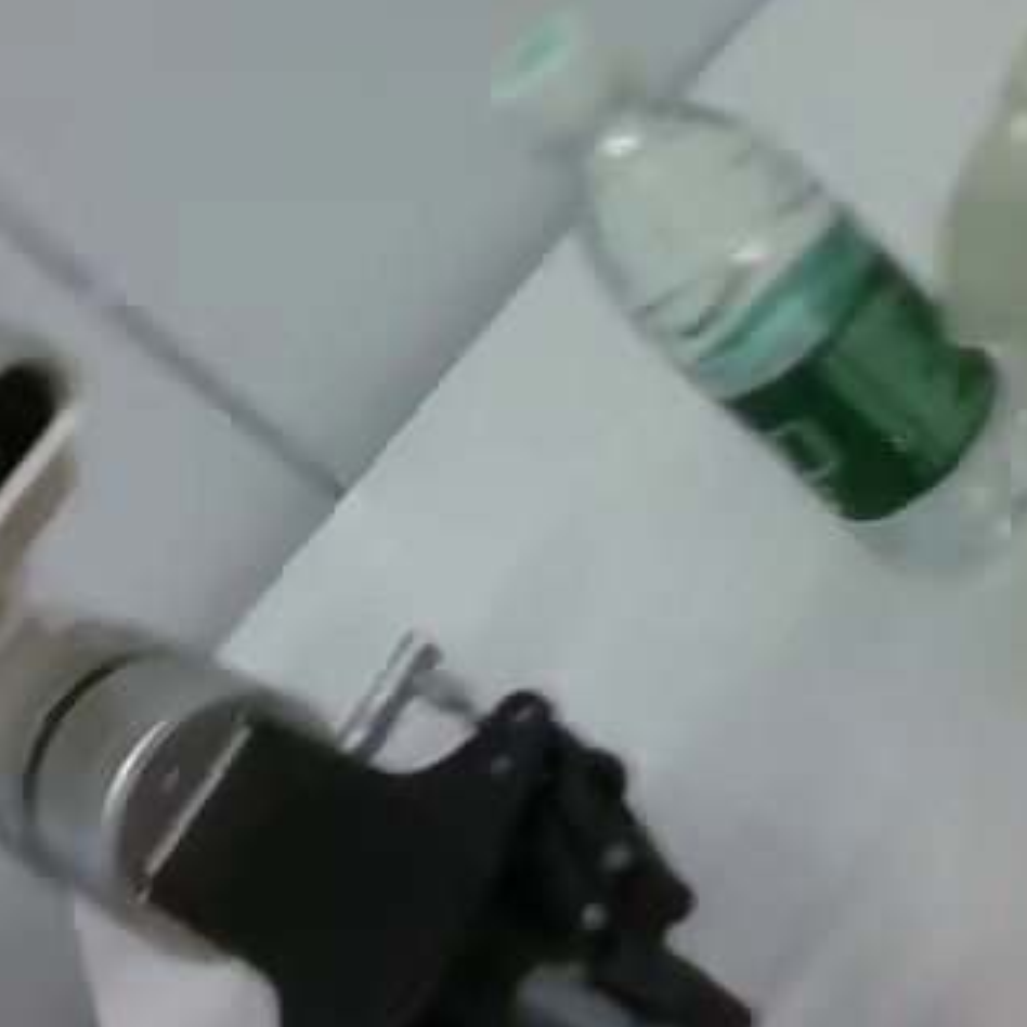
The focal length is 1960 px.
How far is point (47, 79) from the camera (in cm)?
85.3
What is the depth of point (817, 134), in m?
0.789
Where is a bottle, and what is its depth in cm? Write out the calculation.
Position in the image: (729, 255)
Opposite edges: (516, 42), (1008, 534)
Apparent span = √((1008 − 516)² + (534 − 42)²) = 696 px
Actual span ≈ 17.9 cm
Depth = focal length × actual span ÷ apparent span = 1960 × 17.9 ÷ 696 = 50.4 cm
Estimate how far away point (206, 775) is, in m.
0.390
